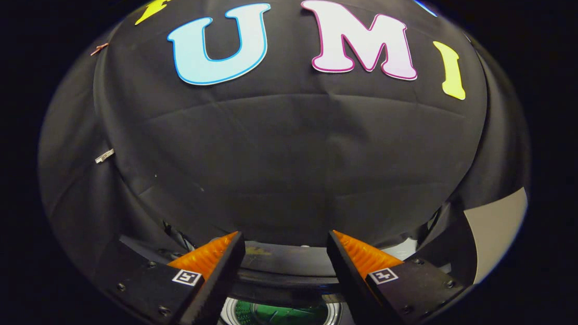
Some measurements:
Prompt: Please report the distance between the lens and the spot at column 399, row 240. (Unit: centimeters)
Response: 89.7 centimeters

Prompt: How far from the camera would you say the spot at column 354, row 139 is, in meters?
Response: 0.487 meters

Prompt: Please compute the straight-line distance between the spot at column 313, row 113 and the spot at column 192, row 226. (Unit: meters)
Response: 0.865 meters

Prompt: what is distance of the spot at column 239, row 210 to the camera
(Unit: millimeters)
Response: 649 millimeters

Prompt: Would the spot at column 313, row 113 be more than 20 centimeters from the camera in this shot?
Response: yep

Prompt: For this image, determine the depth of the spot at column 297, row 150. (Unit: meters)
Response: 0.506 meters

